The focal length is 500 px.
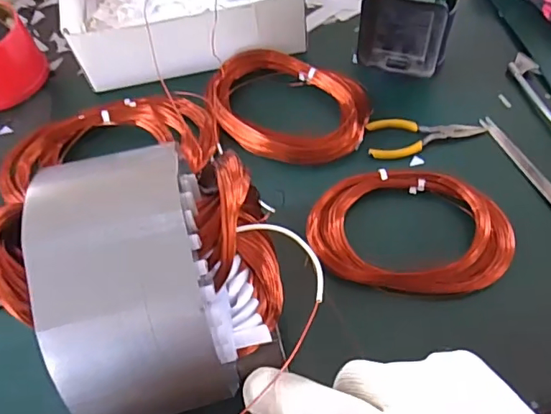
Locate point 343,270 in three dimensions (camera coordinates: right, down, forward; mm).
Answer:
(60, 56, 431)

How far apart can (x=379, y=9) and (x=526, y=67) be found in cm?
19.3

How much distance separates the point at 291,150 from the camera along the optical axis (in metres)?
0.507

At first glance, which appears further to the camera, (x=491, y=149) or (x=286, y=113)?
(x=286, y=113)

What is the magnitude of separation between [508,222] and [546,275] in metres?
0.058

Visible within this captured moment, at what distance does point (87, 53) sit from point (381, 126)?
31.0cm

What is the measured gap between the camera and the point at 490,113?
1.754ft

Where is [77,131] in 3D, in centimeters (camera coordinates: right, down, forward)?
(-19.2, -7.4, 52.0)

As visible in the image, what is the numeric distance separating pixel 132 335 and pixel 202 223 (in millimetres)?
73

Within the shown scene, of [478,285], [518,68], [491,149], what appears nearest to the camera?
[478,285]

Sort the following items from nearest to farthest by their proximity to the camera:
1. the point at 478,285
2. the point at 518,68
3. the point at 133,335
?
the point at 133,335
the point at 478,285
the point at 518,68

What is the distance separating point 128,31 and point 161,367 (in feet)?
1.368

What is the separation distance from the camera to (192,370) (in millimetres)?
243

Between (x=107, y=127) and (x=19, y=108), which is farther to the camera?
(x=19, y=108)

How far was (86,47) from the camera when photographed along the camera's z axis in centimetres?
53.4

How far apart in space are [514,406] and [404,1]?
14.72 inches

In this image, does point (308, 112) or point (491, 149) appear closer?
point (491, 149)

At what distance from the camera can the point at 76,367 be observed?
235 millimetres

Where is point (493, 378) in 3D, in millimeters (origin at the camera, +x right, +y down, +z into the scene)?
(105, 82, 229)

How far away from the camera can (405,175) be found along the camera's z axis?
465mm

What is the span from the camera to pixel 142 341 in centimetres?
23.5

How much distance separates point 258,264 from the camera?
0.357 meters

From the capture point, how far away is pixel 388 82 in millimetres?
601
